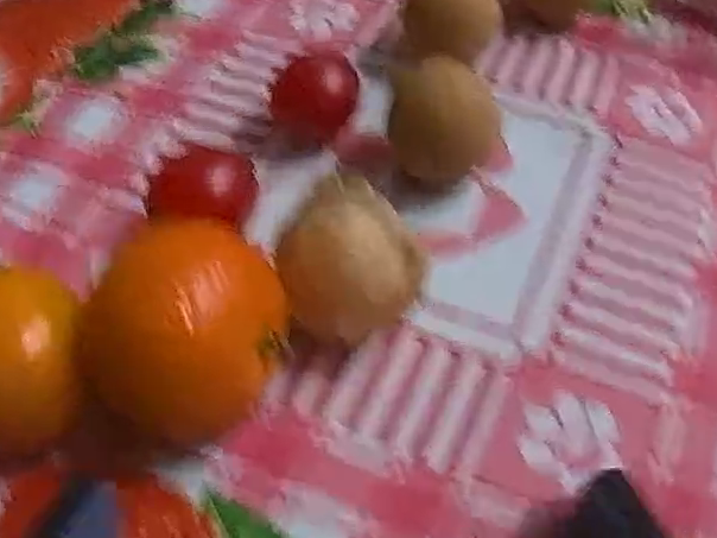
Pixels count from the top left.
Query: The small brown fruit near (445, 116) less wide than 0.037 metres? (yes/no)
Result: Yes
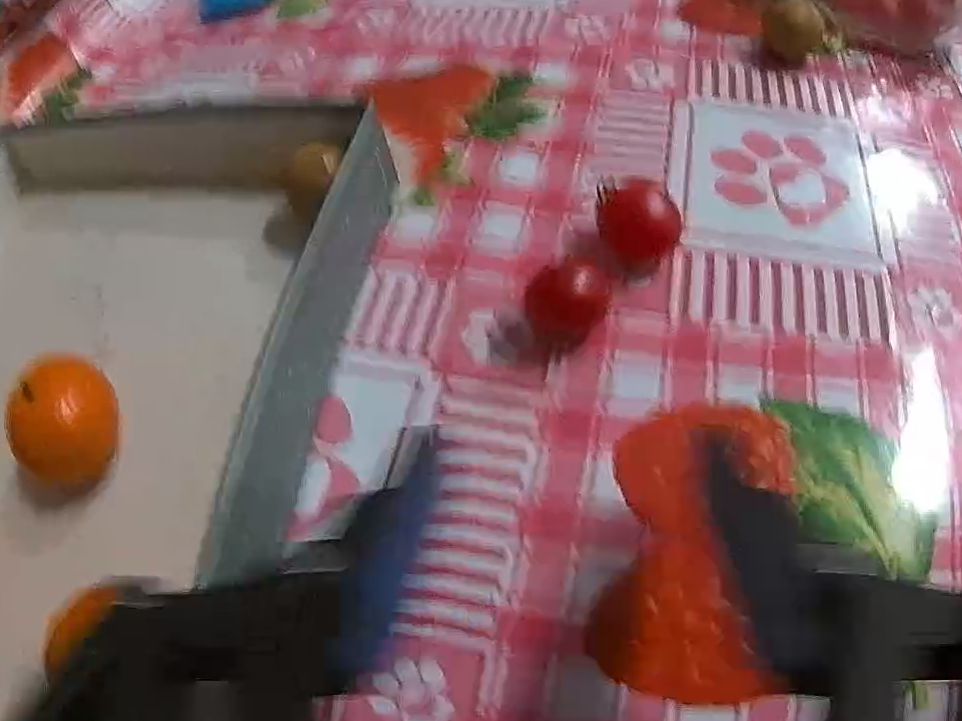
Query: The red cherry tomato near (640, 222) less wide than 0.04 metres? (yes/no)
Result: Yes
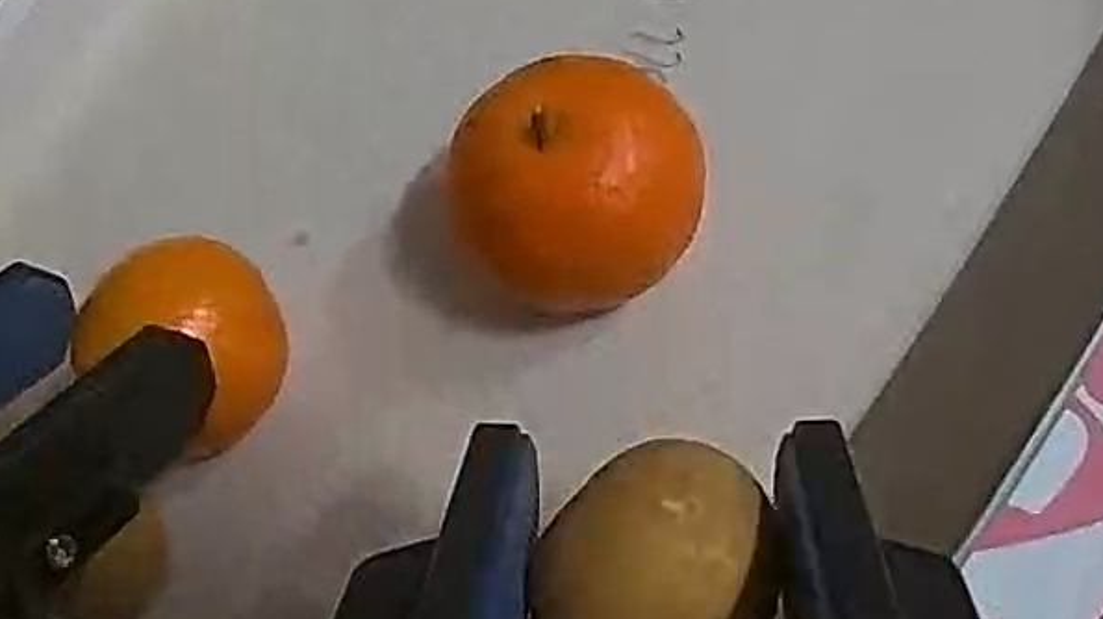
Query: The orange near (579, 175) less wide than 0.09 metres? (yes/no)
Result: Yes
